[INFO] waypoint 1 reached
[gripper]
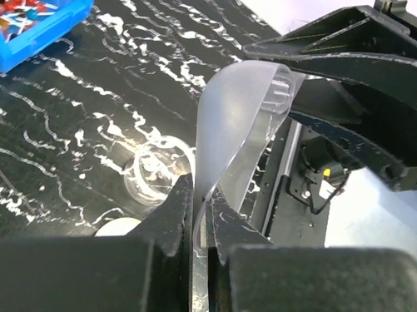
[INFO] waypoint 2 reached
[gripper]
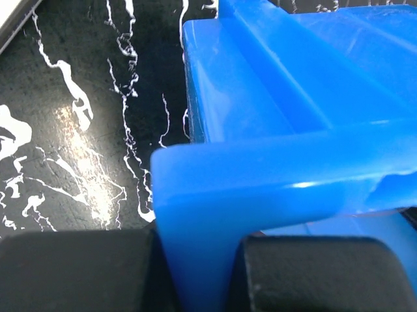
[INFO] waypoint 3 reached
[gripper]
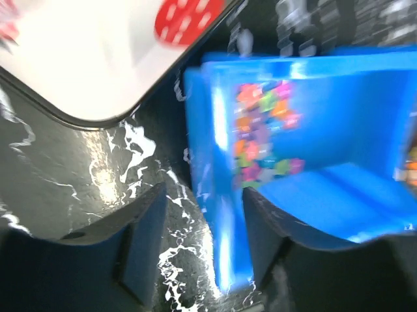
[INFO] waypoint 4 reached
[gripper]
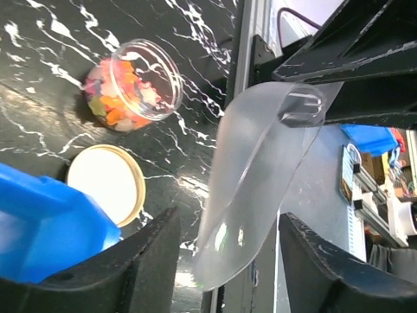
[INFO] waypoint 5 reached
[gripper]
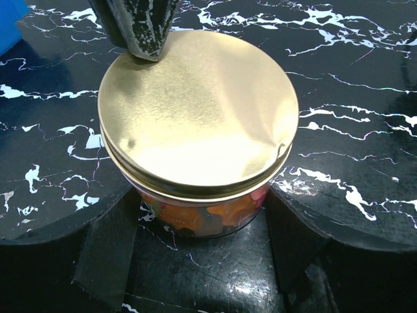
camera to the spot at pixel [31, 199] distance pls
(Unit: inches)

6.5 inches

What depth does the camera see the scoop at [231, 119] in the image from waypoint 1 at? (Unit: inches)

5.4 inches

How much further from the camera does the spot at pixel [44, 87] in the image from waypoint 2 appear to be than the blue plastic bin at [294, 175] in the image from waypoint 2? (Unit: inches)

5.3 inches

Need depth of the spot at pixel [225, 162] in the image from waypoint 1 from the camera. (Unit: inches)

5.0 inches

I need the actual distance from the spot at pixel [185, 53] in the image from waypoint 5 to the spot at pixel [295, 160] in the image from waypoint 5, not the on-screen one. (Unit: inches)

3.8 inches

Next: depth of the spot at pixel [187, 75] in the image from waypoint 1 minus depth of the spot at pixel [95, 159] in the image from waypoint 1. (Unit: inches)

4.8 inches

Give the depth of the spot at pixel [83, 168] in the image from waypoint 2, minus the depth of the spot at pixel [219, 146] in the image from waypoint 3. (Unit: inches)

2.9 inches

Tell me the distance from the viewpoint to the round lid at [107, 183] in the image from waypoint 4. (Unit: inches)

14.0 inches

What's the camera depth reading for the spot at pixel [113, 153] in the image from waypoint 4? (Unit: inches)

14.5 inches

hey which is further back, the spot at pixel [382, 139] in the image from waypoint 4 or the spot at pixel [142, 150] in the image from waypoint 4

the spot at pixel [382, 139] in the image from waypoint 4

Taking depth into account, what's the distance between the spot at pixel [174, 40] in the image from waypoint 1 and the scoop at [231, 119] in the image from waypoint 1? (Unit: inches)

18.6 inches

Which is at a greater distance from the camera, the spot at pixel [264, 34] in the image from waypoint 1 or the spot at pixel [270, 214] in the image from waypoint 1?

the spot at pixel [264, 34] in the image from waypoint 1

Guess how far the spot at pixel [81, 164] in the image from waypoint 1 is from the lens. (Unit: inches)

16.6 inches

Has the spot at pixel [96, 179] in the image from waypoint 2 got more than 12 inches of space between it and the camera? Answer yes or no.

no

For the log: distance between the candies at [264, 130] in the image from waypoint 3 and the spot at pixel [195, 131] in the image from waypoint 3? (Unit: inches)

3.4 inches

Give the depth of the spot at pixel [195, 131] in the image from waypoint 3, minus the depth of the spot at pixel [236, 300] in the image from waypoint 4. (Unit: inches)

-9.7 inches

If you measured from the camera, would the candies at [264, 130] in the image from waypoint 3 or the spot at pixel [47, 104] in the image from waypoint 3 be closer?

the spot at pixel [47, 104] in the image from waypoint 3

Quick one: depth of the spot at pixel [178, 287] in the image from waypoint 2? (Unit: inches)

2.5 inches

